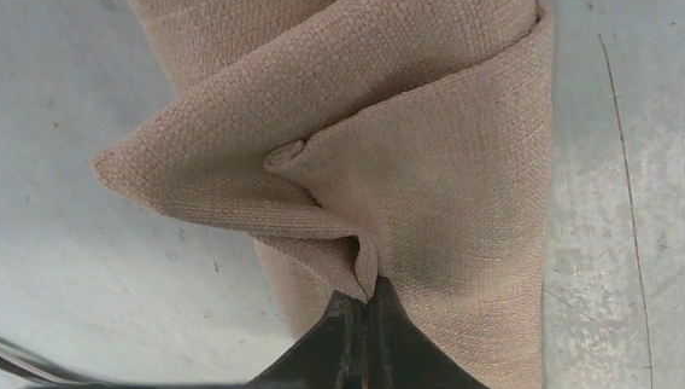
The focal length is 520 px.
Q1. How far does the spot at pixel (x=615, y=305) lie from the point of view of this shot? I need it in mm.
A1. 142 millimeters

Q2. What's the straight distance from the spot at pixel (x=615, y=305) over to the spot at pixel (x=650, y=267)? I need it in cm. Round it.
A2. 2 centimeters

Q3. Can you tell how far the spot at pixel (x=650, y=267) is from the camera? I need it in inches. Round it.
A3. 5 inches

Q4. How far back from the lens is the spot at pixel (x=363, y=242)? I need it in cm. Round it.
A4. 13 centimeters

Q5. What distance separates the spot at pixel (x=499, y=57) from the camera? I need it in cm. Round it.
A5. 10 centimeters

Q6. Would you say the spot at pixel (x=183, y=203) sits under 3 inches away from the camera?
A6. no

